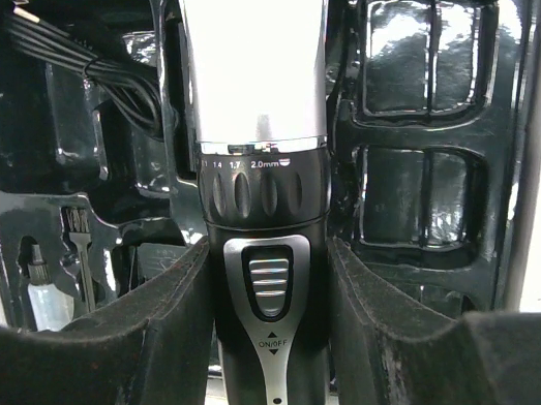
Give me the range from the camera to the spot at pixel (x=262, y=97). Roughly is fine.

11 centimetres.

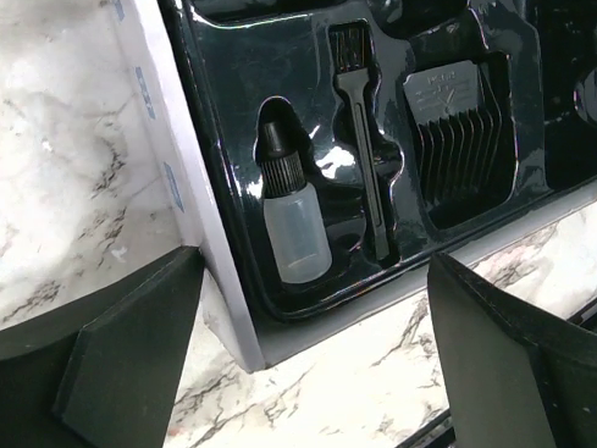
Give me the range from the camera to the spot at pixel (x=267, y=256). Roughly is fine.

15 centimetres.

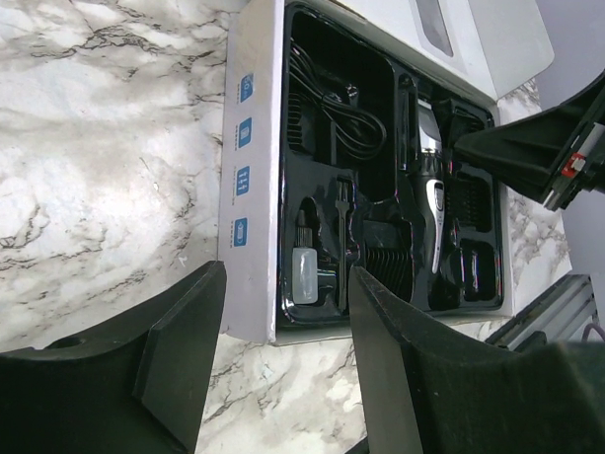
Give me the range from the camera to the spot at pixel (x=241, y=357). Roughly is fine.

25 centimetres.

